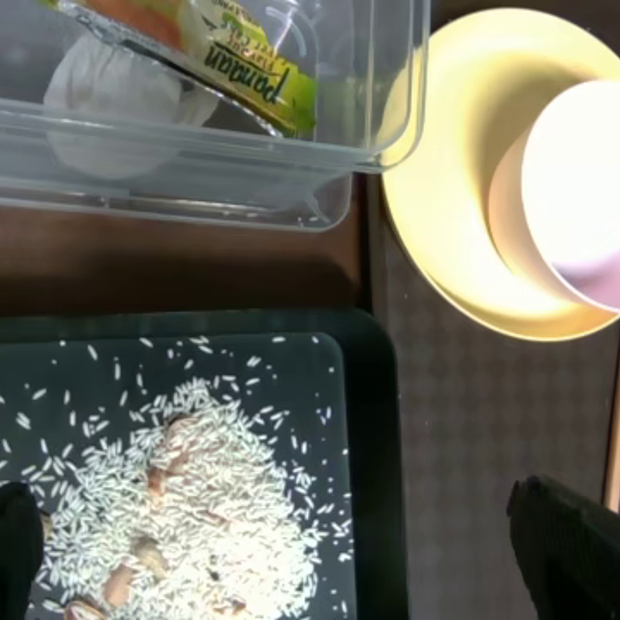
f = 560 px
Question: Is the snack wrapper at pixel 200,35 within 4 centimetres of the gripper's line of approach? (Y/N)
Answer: N

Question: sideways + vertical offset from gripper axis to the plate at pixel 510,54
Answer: It's 13.8 centimetres right and 6.5 centimetres up.

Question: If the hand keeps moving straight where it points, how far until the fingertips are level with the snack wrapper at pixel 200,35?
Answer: That'd be 22.2 centimetres.

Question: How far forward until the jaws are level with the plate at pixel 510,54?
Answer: Close to 28.1 centimetres.

